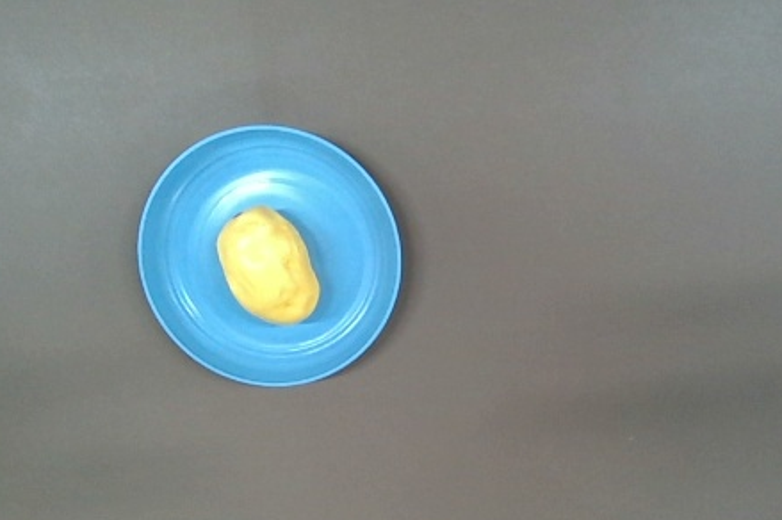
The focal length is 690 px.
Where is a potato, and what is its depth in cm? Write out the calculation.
Pixel: (262, 250)
Edges: (246, 210), (288, 322)
Apparent span = sqrt((288 - 246)**2 + (322 - 210)**2) = 120 px
Physical span ~ 8.8 cm
Distance from the camera = focal length * physical span / apparent span = 690 * 8.8 / 120 = 50.6 cm
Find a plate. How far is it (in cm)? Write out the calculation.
Pixel: (285, 170)
Edges: (139, 255), (401, 255)
Apparent span = 401 - 139 = 262 px
Physical span ~ 20.0 cm
Distance from the camera = focal length * physical span / apparent span = 690 * 20.0 / 262 = 52.7 cm
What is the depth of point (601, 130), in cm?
52.9
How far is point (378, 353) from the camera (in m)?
0.570
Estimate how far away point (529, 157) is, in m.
0.533
